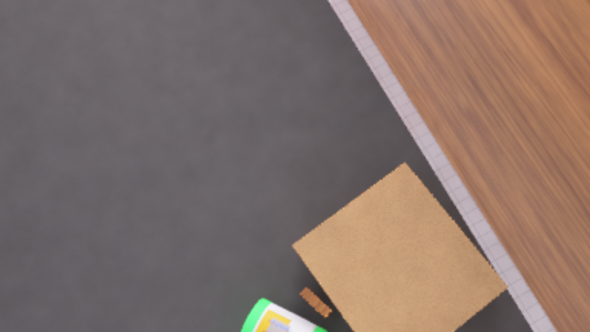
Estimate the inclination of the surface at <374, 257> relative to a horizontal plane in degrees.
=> 0 degrees
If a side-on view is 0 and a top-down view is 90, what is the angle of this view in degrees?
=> 71 degrees
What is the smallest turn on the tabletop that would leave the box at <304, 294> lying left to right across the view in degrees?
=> 43 degrees
